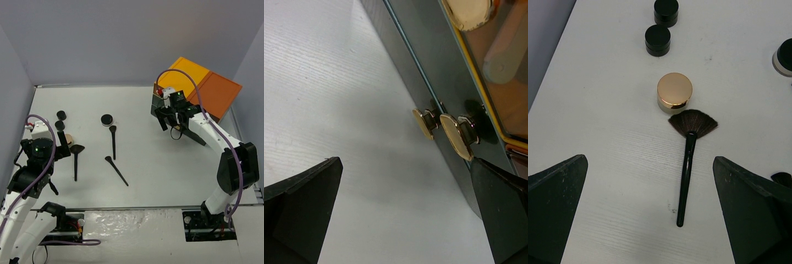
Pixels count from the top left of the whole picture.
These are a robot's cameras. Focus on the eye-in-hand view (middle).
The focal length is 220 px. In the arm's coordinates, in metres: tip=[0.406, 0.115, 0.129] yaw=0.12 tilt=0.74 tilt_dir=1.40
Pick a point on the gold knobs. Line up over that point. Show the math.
Gold knobs: pixel (455, 136)
Going straight down, the gripper lands at: (380, 132)
Offset right in the picture: about 0.040 m
Offset up in the picture: about 0.015 m
Picture right, in the arm's axes = (cos(yaw), sin(yaw)) = (cos(0.12), sin(0.12)) = (0.993, 0.120)
Picture up, in the arm's axes = (-sin(yaw), cos(yaw)) = (-0.120, 0.993)
Move = offset right * picture right + offset up * picture up = 0.040 * (0.993, 0.120) + 0.015 * (-0.120, 0.993) = (0.038, 0.020) m
Target = tip + move = (0.406, 0.115) + (0.038, 0.020) = (0.444, 0.135) m
Distance to move = sqrt(0.038^2 + 0.020^2) = 0.043 m
Lined up before the move (within 0.02 m)? 0.043 >= 0.02, so no
